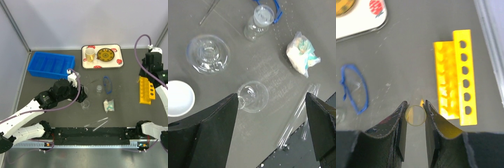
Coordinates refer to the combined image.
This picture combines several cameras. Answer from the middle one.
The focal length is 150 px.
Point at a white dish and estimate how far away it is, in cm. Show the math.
Location: (174, 98)
Edges: (171, 116), (177, 80)
Span in the image = √((177 - 171)² + (116 - 80)²) = 36 px
True span ≈ 6.6 cm
Distance = focal length · true span / span in the image = 150 · 6.6 / 36 = 27.5 cm
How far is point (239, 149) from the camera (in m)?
0.322
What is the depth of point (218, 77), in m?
0.321
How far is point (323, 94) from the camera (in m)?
0.407
